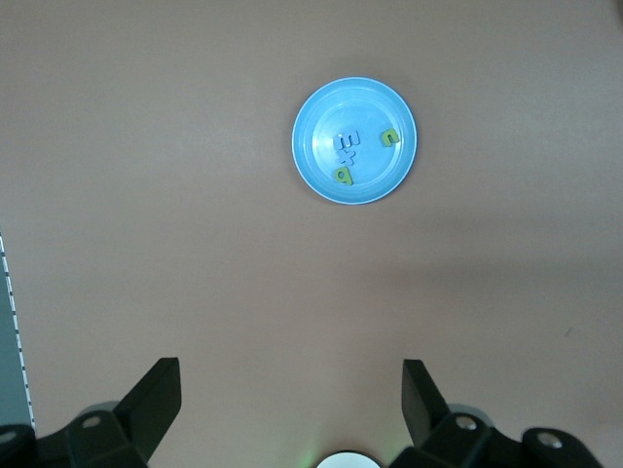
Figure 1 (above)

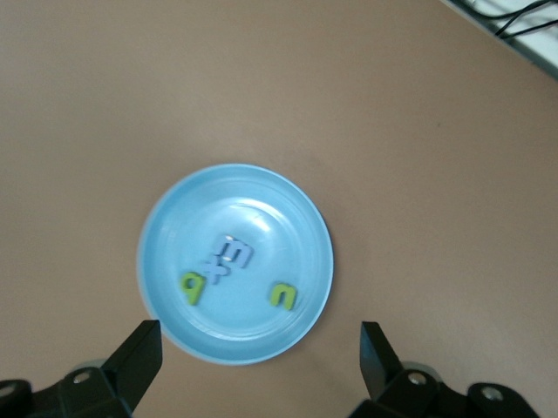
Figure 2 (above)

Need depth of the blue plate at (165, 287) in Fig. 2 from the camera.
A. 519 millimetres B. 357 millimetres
B.
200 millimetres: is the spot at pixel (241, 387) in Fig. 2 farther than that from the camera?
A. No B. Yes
B.
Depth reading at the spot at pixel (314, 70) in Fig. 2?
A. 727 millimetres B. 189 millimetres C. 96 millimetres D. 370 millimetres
D.
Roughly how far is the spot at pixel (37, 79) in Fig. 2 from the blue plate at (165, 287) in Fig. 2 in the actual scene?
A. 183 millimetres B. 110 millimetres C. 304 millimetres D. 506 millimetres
C.
